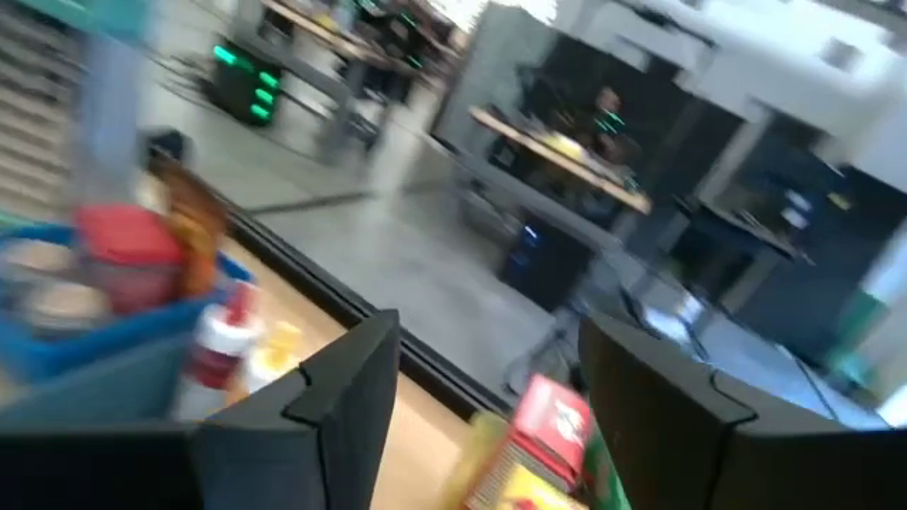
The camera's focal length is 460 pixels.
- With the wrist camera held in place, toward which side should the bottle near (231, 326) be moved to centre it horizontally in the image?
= right
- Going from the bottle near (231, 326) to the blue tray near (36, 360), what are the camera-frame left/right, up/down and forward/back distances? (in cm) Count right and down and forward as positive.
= [-9.9, +1.6, -1.2]
